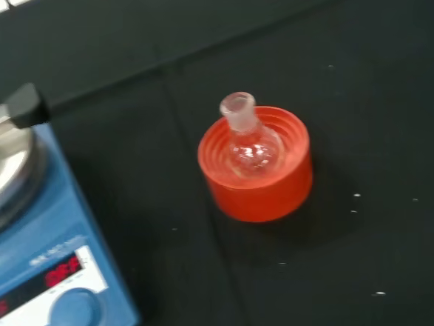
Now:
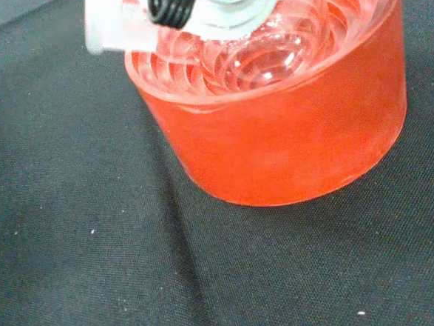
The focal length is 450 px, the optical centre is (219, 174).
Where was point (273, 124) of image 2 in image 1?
[258, 196]
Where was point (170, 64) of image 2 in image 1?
[215, 160]
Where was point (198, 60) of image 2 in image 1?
[227, 159]
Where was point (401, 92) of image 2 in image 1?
[308, 180]
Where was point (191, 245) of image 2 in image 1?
[221, 236]
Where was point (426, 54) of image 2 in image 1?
[324, 157]
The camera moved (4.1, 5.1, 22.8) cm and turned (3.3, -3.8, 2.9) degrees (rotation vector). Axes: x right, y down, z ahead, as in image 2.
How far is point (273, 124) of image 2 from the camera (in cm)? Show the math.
Match in image 1: (258, 196)
Lens distortion: small
With the camera's turn undone = (258, 196) rotated by (-3.3, 3.8, -2.9) degrees = (290, 220)
Parallax in y = 220 - 124 = 96 px
Pixels from centre = 220 - 174 = 46 px
Depth = (focal length * move down - pixels from centre * move ahead) / parallax = (450 * 5.1 - 46 * 22.8) / 96 = (2295 - 1048.8) / 96 = 1246.2 / 96 = 13.0 cm
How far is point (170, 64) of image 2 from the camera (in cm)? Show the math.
Match in image 1: (215, 160)
Lens distortion: small
With the camera's turn undone = (215, 160) rotated by (-3.3, 3.8, -2.9) degrees = (245, 185)
Parallax in y = 185 - 64 = 121 px
Pixels from centre = 185 - 174 = 11 px
Depth = (focal length * move down - pixels from centre * move ahead) / parallax = (450 * 5.1 - 11 * 22.8) / 121 = (2295 - 250.8) / 121 = 2044.2 / 121 = 16.9 cm
